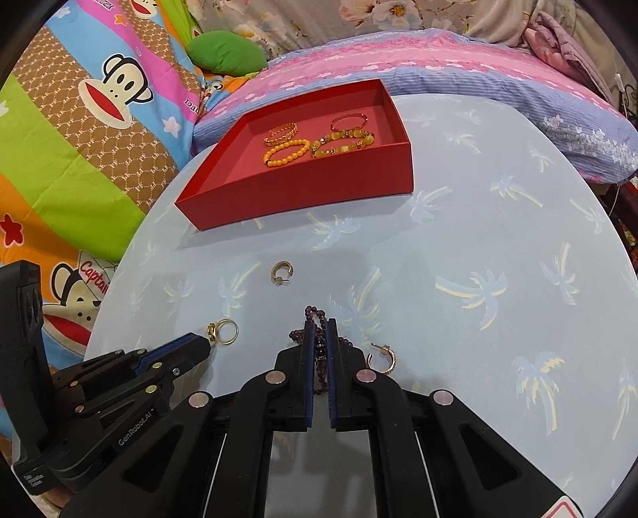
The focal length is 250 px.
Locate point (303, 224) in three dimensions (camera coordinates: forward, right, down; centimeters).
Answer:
(21.8, -1.5, -3.9)

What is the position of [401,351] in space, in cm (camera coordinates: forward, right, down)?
(13.5, 4.8, 4.9)

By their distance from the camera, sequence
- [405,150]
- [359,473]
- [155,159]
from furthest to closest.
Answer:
[155,159] > [405,150] > [359,473]

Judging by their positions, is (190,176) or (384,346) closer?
(384,346)

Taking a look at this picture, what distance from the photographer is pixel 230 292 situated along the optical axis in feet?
0.663

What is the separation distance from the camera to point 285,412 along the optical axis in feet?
0.217

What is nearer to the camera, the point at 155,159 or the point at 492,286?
the point at 492,286

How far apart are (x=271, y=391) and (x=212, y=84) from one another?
0.953 metres

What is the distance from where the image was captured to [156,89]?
389 mm

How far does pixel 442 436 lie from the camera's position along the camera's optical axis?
0.052 m

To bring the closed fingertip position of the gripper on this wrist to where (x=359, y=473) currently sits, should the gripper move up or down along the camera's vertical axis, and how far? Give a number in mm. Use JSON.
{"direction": "down", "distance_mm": 78}

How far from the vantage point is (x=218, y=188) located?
0.689 ft

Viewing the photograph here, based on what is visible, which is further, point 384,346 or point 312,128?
point 312,128

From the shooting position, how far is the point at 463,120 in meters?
0.247

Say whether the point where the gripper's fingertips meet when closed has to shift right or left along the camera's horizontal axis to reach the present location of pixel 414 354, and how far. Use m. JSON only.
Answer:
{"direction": "right", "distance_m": 0.054}

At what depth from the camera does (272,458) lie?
118 millimetres

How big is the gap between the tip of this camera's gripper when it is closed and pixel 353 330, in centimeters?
3.1

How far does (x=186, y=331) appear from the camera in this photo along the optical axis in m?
0.194

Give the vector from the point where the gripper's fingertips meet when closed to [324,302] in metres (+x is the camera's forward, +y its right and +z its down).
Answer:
(0.041, 0.002, -0.013)

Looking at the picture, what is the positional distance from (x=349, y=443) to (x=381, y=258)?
12.6 cm

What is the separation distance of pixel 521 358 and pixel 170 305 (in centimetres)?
29.9

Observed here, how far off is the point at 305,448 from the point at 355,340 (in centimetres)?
7.5

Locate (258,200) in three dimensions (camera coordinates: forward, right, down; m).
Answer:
(0.223, -0.058, -0.064)

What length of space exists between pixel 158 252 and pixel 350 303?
0.895 ft

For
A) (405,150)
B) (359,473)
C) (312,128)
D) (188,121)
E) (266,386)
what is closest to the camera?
(266,386)

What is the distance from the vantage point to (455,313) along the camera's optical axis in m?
0.136

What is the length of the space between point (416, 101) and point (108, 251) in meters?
0.589
